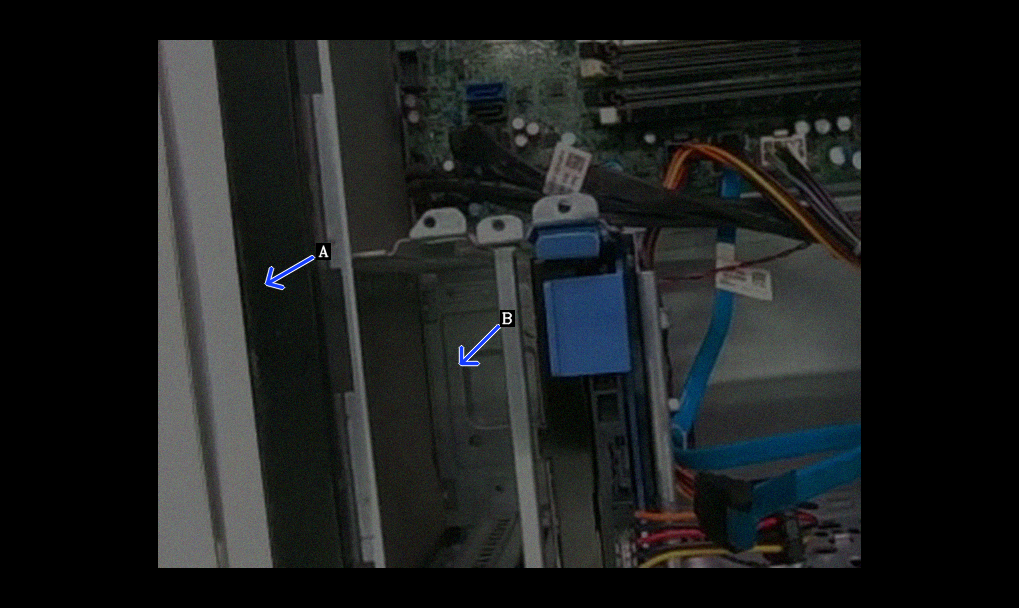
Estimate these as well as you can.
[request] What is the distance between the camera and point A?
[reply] Point A appears at a camera distance of 20.7 cm.
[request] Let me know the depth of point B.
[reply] The estimated depth of point B from the camera is 37.4 cm.
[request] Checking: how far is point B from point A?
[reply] A string stretched from point B to point A would measure 17.4 cm.
